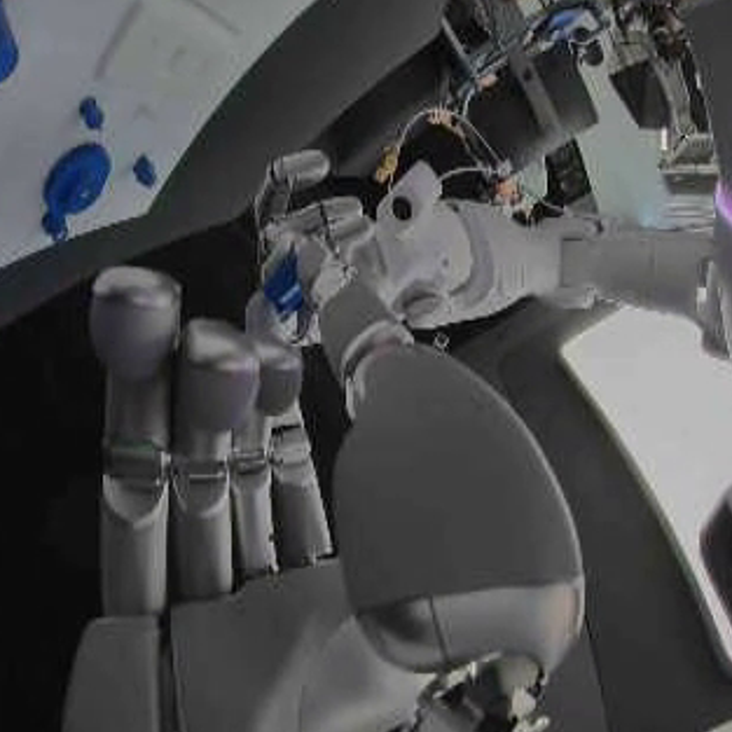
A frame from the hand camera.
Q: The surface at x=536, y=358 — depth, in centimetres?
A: ~243.5 centimetres
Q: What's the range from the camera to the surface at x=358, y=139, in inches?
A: ~53.5 inches
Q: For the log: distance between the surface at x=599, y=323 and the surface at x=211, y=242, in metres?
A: ~2.656 metres
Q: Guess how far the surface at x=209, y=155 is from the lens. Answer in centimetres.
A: ~36.5 centimetres
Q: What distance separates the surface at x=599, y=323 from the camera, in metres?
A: ~2.122 metres
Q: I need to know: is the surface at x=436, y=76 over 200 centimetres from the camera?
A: no
